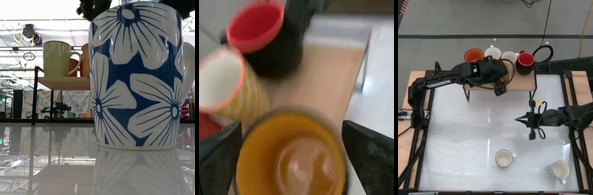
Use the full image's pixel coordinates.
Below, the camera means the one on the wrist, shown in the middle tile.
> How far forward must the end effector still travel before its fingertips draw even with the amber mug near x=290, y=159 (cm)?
10.3
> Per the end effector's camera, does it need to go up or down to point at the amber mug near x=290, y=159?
down
